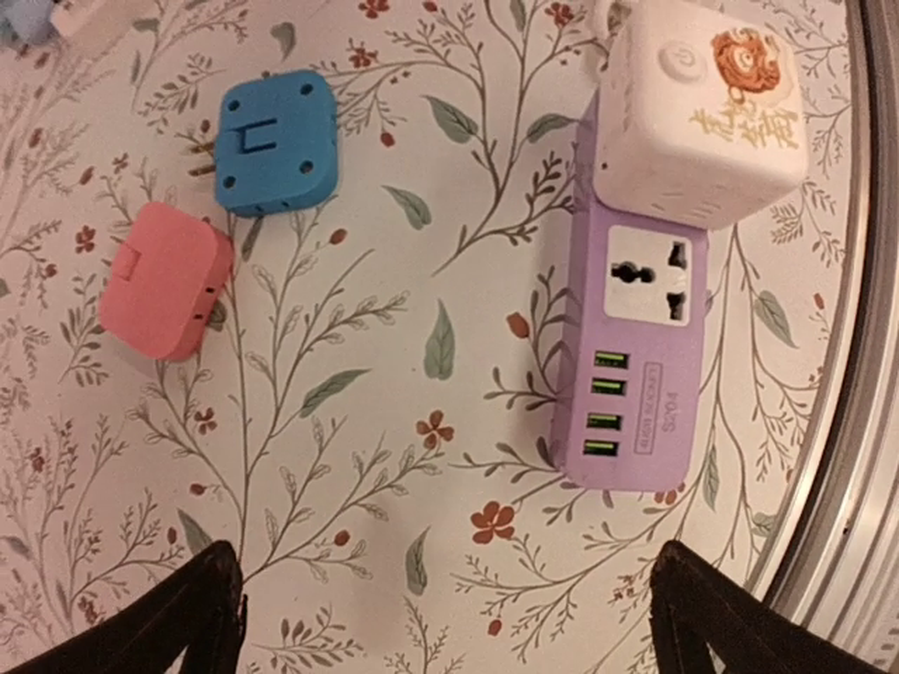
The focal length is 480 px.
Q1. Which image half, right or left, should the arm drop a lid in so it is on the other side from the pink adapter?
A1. right

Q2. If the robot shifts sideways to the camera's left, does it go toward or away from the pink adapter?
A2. toward

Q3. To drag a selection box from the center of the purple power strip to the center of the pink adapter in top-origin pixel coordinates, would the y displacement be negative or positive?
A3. negative

